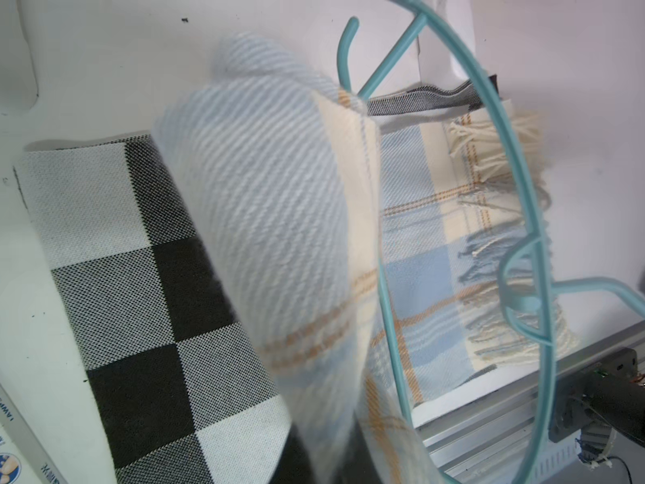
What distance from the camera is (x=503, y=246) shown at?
0.281m

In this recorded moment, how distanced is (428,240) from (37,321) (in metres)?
0.321

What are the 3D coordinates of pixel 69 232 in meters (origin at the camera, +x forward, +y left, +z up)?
(0.195, 0.180, 0.006)

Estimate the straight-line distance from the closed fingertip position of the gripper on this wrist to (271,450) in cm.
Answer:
20.9

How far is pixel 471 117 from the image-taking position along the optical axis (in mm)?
267

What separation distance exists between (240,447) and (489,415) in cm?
30.0

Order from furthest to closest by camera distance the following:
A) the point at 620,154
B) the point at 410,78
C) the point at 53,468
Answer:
the point at 620,154 > the point at 410,78 > the point at 53,468

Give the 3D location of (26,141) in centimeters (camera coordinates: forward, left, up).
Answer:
(19.3, 20.8, 6.6)

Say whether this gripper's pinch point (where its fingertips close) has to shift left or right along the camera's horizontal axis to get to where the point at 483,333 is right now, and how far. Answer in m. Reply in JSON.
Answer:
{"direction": "right", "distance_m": 0.172}

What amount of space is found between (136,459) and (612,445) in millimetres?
588

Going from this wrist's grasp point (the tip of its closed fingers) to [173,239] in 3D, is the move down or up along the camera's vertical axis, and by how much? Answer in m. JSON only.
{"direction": "up", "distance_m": 0.051}

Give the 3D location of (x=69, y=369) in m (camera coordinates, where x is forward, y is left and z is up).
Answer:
(0.205, 0.188, -0.088)

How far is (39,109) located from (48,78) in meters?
0.023

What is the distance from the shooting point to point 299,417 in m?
0.064

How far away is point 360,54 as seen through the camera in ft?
0.877

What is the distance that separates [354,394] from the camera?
0.220 ft

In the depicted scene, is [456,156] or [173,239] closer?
[173,239]

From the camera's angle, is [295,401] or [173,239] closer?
[295,401]

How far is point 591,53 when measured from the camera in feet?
1.228

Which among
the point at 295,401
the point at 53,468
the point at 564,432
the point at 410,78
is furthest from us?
the point at 564,432

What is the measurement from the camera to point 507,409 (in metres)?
0.347

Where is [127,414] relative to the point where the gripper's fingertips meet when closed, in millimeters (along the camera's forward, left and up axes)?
(114, 150, -74)

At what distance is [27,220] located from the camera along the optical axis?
7.63 inches

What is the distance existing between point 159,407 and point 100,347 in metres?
0.062

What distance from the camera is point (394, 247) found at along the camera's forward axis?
258 mm

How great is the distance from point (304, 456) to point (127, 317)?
204 mm

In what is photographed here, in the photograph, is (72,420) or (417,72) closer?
(72,420)
